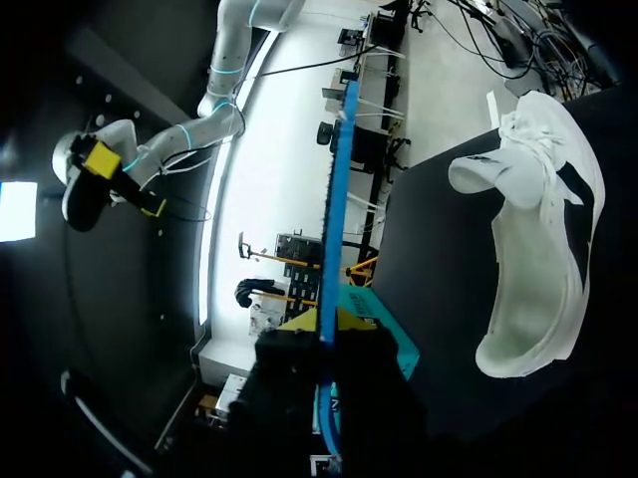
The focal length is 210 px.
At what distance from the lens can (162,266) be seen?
2.70 metres

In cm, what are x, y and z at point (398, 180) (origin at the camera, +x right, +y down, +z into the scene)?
(24.4, -17.6, 64.3)

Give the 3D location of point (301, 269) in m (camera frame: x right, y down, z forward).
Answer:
(-0.302, 0.479, 2.863)

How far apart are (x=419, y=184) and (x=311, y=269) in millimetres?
2484

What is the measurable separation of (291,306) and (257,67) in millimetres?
3966

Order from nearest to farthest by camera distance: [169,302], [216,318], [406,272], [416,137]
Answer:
[406,272]
[416,137]
[169,302]
[216,318]

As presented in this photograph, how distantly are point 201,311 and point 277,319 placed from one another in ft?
4.33

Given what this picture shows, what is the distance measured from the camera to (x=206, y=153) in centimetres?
277.0

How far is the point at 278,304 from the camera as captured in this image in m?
3.31

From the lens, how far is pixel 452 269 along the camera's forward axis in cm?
31.3

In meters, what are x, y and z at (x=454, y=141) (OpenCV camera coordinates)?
(1.085, -0.771, 1.378)

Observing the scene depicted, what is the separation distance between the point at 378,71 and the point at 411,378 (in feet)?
13.97

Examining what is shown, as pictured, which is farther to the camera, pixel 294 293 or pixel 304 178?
pixel 304 178

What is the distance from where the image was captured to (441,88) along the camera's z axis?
1507mm

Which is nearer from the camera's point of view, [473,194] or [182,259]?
[473,194]

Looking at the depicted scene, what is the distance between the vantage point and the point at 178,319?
296.0cm

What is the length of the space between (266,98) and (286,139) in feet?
3.06

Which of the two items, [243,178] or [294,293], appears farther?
[243,178]

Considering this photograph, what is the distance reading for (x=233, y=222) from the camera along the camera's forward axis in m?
3.17

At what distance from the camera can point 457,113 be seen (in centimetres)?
129.9

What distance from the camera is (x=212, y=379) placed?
2.85 metres

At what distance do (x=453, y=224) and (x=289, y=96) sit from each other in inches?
141.88

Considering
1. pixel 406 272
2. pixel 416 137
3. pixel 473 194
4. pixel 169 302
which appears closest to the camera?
pixel 473 194
